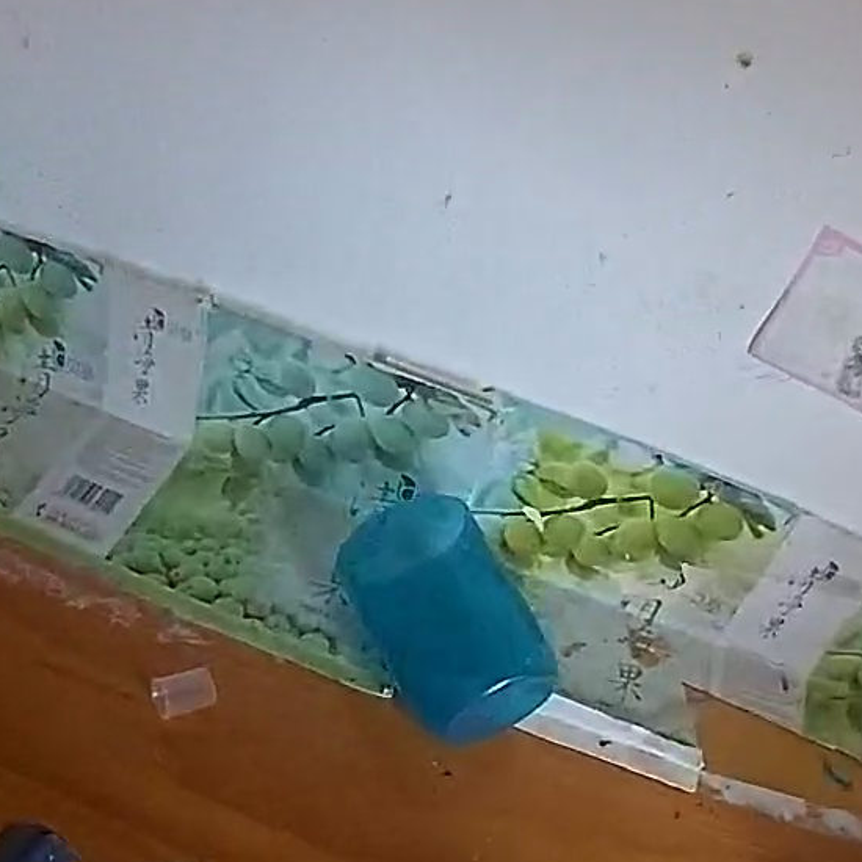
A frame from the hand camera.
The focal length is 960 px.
> Hey, how wide's the translucent blue cup?
A) 6.7 centimetres
B) 3.7 centimetres
A) 6.7 centimetres
> Give the depth of the translucent blue cup relative to the camera.
A) 42.3 centimetres
B) 27.4 centimetres
C) 65.3 centimetres
A) 42.3 centimetres
